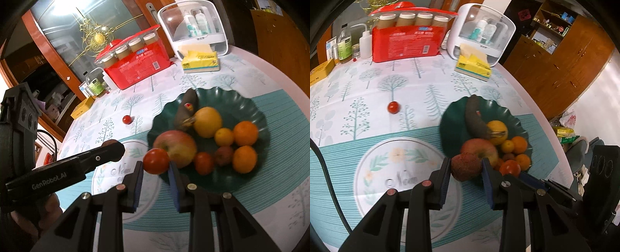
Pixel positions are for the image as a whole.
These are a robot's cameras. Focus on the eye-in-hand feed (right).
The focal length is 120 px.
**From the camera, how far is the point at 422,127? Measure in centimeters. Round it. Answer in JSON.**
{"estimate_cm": 24}

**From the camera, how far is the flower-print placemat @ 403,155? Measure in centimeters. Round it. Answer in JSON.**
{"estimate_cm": 20}

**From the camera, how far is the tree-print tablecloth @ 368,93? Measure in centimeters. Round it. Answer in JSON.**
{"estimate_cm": 23}

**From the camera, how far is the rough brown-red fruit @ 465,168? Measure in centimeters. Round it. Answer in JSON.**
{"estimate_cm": 10}

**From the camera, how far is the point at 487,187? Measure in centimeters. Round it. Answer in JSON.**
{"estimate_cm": 9}

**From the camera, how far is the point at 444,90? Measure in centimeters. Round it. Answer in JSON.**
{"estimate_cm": 33}

